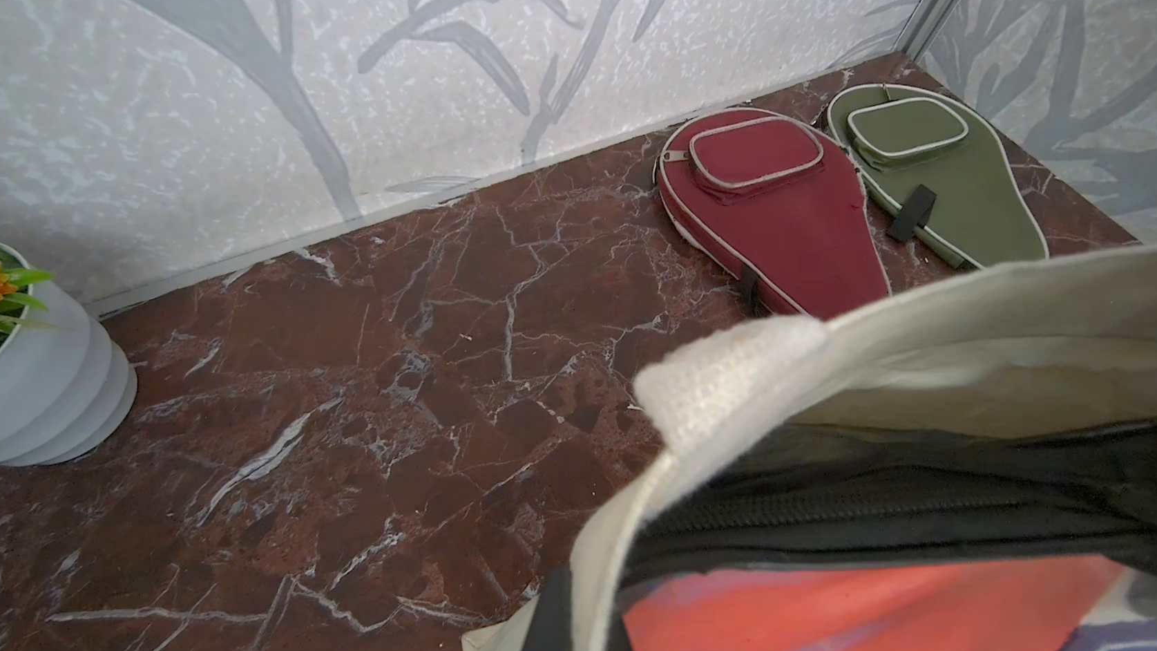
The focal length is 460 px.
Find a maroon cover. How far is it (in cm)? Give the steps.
Location: (762, 193)
Opposite edges: (690, 241), (861, 186)
Size in pixels = √((861 − 690)² + (241 − 186)²) = 180 px
Physical size ≈ 18.2 cm
Depth = focal length × physical size / size in pixels = 460 × 18.2 / 180 = 46.5 cm
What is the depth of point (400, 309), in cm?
42.8
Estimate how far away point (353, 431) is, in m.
0.37
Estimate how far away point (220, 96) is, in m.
0.36
